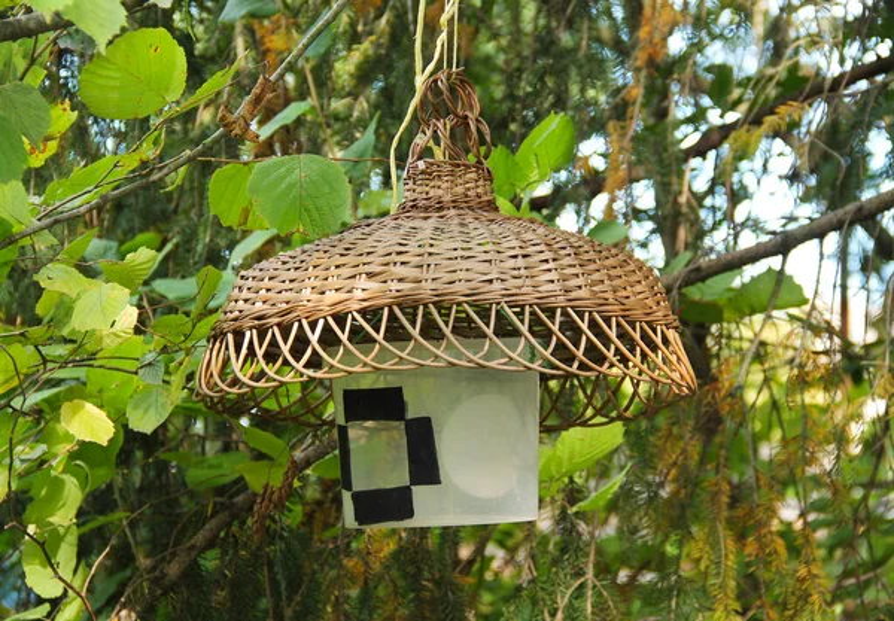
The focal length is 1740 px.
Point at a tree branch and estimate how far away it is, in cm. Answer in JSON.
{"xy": [207, 536], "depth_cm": 194.5}
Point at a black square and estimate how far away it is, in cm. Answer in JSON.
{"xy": [374, 404], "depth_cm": 139.5}
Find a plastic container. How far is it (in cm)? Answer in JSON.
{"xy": [438, 447], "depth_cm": 137.7}
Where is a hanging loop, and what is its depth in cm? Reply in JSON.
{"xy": [450, 119], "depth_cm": 141.1}
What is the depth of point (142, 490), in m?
2.185
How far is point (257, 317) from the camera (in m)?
1.283
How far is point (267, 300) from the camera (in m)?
1.289
